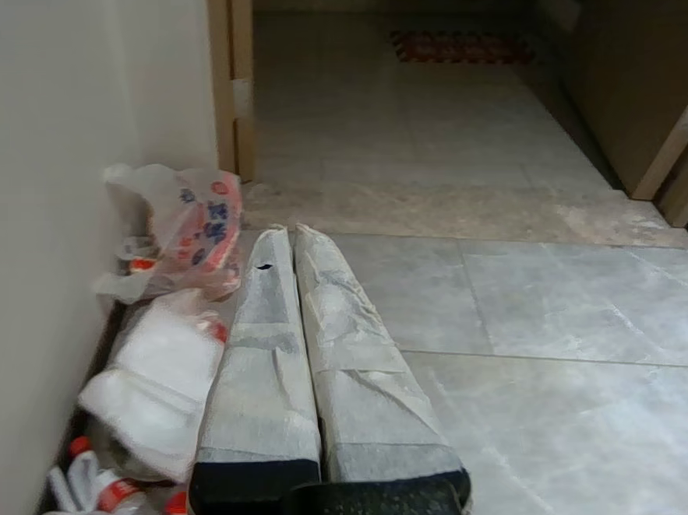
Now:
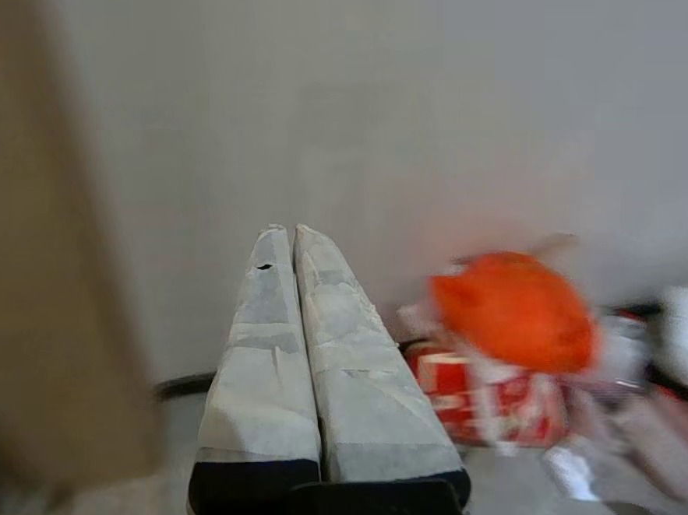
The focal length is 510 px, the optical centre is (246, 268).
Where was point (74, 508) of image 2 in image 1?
out of view
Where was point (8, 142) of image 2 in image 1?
out of view
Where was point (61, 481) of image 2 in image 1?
out of view
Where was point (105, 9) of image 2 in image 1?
out of view
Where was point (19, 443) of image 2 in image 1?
out of view
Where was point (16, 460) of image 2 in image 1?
out of view
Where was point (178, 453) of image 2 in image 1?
out of view
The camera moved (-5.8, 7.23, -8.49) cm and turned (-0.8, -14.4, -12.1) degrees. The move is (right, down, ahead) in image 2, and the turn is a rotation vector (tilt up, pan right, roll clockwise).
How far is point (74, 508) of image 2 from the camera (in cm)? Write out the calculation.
Same point in image 1: out of view, so can't triangulate
Depth by eye ~ 80.1 cm
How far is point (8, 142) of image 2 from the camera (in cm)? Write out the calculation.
Same point in image 1: out of view, so can't triangulate
Depth by eye ~ 41.1 cm
